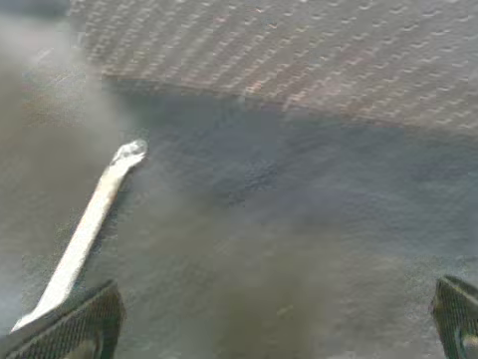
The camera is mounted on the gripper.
(1) does the wrench located at 85,237 fall within 56cm of gripper tips
A. Yes
B. No
Solution: A
